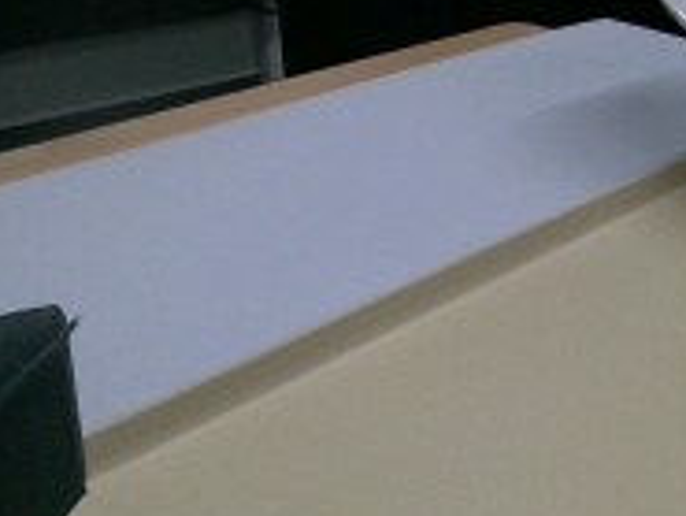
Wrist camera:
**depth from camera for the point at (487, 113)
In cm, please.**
52.6 cm from the camera.

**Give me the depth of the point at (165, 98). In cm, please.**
Around 191.7 cm.

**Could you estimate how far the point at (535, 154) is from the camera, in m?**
About 0.465 m from the camera.

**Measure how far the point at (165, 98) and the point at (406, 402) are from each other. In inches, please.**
My estimate is 68.7 in.

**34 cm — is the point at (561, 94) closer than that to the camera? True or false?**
false

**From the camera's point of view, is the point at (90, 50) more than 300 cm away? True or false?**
false

